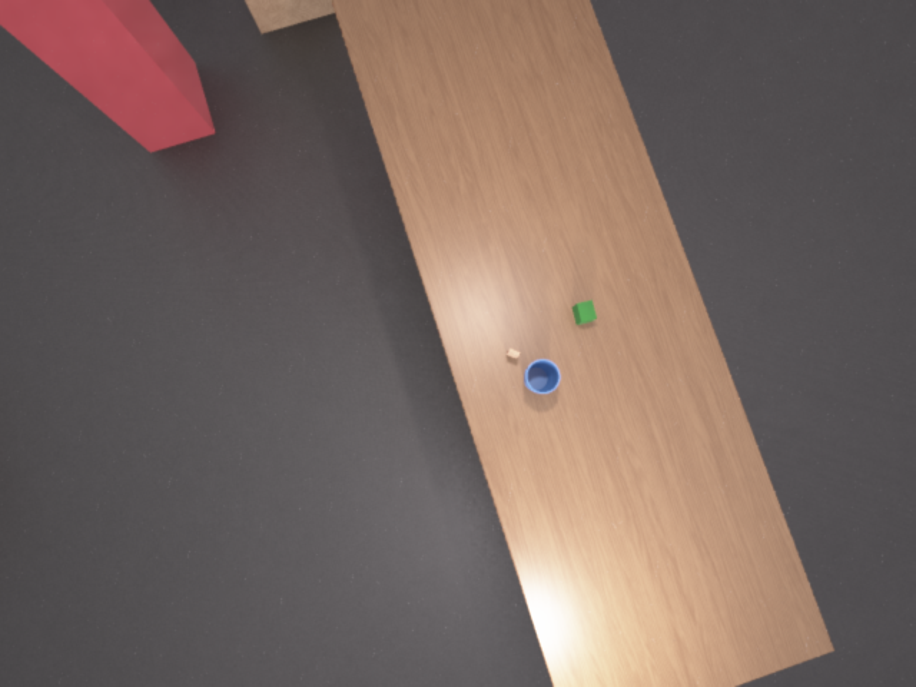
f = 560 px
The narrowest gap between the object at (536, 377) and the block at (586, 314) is 4.3 inches.
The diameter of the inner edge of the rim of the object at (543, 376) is 2.3 inches.
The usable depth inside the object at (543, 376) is 3.3 inches.
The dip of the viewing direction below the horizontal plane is 84 degrees.
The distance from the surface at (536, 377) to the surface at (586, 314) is 6.3 inches.
